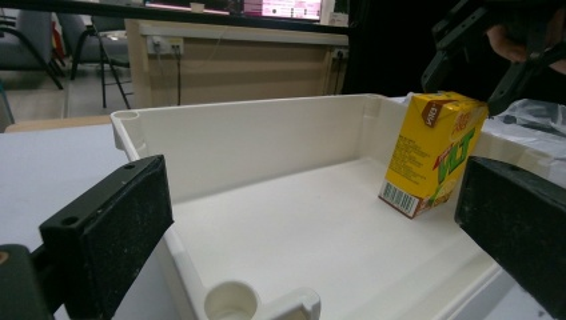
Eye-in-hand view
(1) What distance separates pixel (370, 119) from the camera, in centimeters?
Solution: 36.0 cm
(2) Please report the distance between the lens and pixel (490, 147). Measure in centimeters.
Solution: 26.5 cm
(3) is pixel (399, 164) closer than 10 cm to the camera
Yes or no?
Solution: No
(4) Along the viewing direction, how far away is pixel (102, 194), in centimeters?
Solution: 6.9 cm
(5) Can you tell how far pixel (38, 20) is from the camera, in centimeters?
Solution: 261.8 cm
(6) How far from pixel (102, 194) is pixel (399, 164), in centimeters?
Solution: 25.0 cm
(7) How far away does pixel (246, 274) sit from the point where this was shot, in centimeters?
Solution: 19.7 cm
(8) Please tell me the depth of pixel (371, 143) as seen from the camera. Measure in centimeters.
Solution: 36.7 cm
